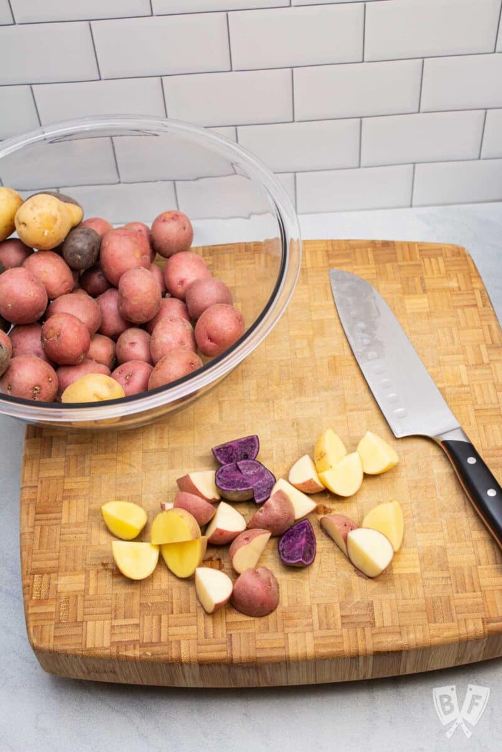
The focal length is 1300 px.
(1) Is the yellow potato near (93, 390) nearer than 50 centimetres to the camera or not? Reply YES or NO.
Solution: NO
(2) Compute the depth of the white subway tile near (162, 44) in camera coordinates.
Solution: Roughly 131.4 centimetres.
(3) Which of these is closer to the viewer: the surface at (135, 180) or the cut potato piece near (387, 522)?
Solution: The cut potato piece near (387, 522) is nearer the lens.
